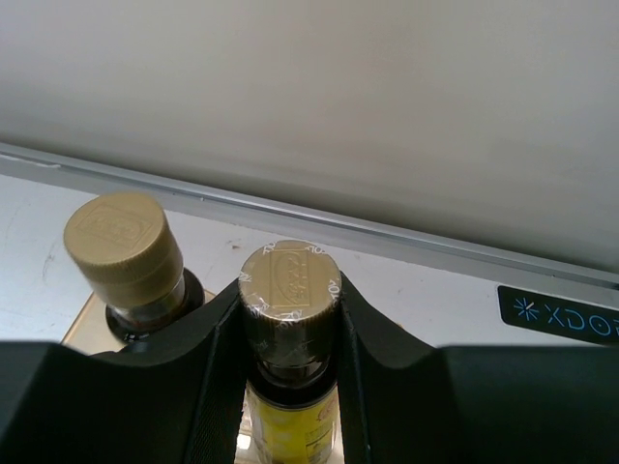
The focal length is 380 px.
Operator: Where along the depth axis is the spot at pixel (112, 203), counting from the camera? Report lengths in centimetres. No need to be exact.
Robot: Around 11 centimetres
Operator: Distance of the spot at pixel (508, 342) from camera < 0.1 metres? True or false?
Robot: False
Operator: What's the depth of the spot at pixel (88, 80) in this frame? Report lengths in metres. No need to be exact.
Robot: Around 0.31 metres
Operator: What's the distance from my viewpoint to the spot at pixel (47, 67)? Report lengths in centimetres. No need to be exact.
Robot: Around 30 centimetres
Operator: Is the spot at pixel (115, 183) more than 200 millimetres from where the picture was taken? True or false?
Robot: True
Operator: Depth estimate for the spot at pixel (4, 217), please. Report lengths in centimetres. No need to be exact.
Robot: Around 29 centimetres
